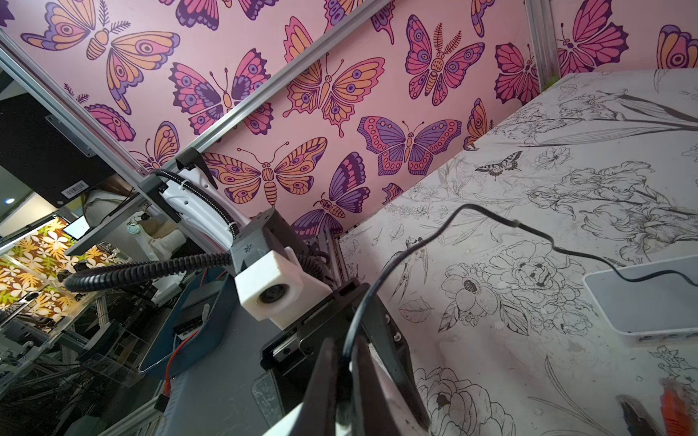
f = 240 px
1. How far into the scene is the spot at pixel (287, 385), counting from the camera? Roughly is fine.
18 centimeters.
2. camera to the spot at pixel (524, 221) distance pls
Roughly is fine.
It's about 40 centimeters away.
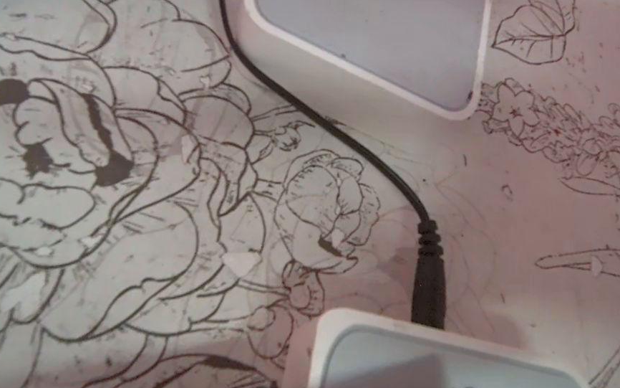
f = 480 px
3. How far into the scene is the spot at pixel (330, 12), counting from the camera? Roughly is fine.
12 centimeters.
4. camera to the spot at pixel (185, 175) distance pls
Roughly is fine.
It's about 12 centimeters away.
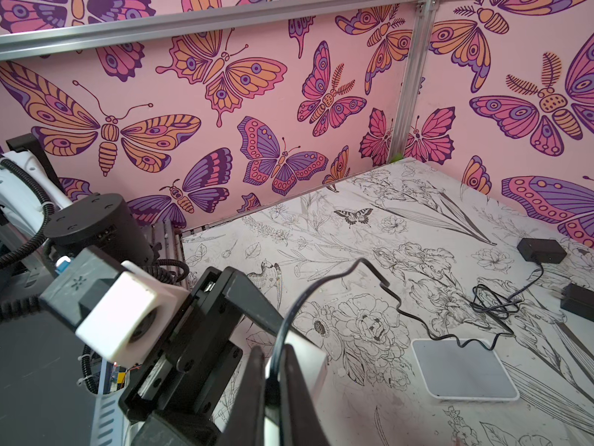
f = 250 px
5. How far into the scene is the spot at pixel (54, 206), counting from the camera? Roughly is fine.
26 centimeters.
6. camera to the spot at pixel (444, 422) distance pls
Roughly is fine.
It's about 33 centimeters away.
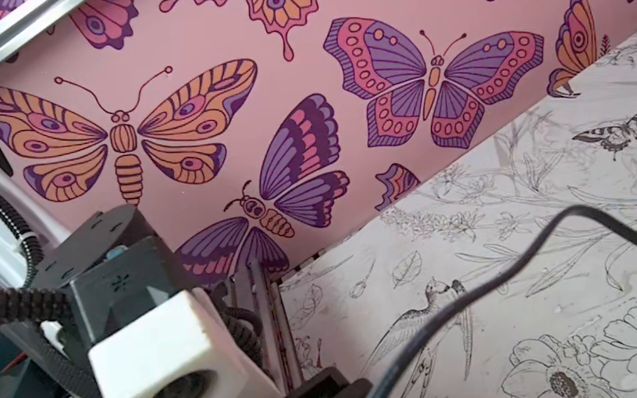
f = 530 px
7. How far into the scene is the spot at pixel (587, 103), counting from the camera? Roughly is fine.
60 centimeters.
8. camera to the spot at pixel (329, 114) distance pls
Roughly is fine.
It's about 68 centimeters away.
